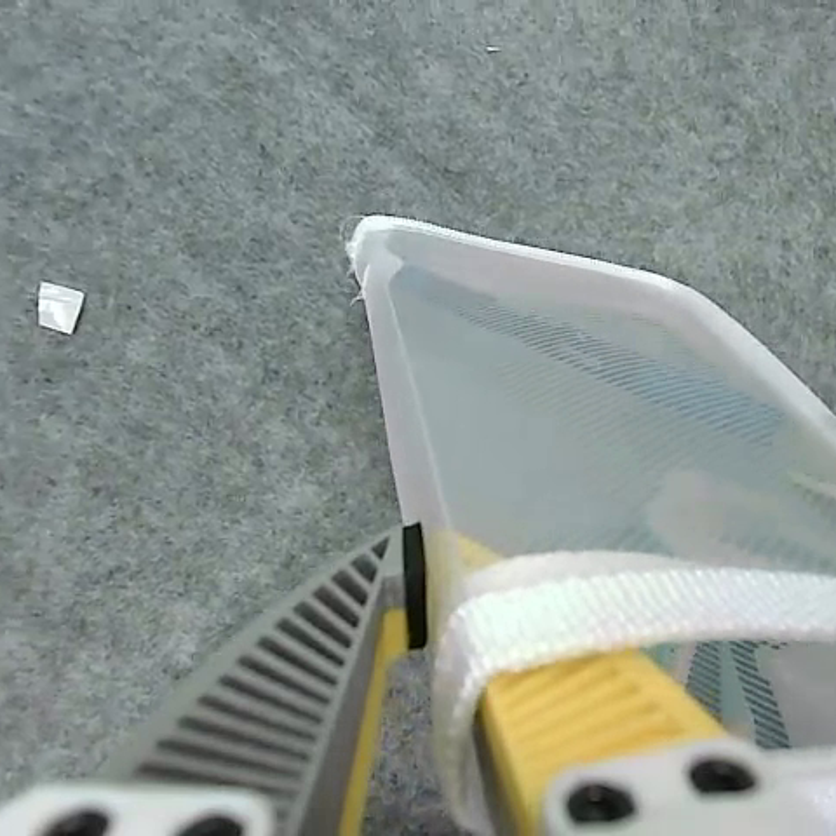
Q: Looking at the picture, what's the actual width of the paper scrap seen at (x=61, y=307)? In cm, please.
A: around 1.2 centimeters
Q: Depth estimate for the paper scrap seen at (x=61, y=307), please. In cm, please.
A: around 25.3 centimeters
